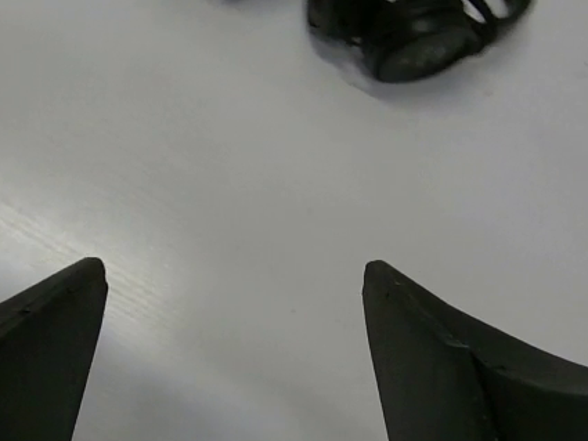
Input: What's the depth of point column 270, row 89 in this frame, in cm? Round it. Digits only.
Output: 36
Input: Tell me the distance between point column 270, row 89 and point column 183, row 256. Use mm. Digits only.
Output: 126
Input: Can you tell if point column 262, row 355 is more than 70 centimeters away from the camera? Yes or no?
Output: no
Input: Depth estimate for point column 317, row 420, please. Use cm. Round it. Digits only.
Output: 30
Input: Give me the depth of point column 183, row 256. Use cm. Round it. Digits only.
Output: 31
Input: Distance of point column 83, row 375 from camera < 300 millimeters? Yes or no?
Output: yes
